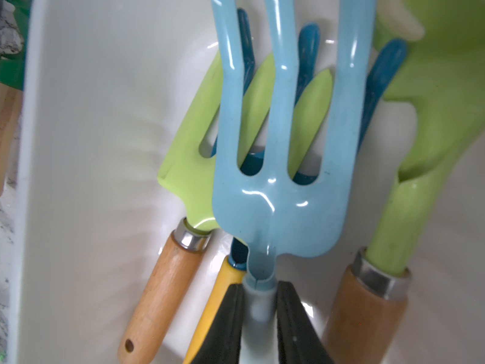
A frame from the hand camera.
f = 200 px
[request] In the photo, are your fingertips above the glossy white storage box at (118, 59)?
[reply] No.
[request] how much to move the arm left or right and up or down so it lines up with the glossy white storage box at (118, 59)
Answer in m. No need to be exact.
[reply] 0.06 meters to the left and 0.09 meters up to line up with the glossy white storage box at (118, 59).
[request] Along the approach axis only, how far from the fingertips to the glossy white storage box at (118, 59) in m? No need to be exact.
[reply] About 0.03 meters.
